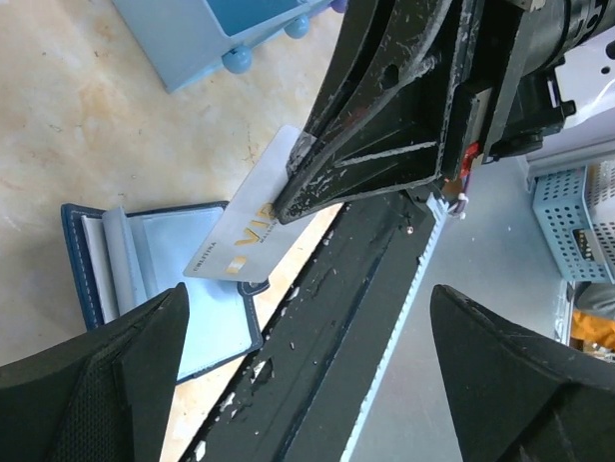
Is the separation between the thin pale credit card @ x=244, y=249 and the tool tip below 4 centimetres?
Answer:
No.
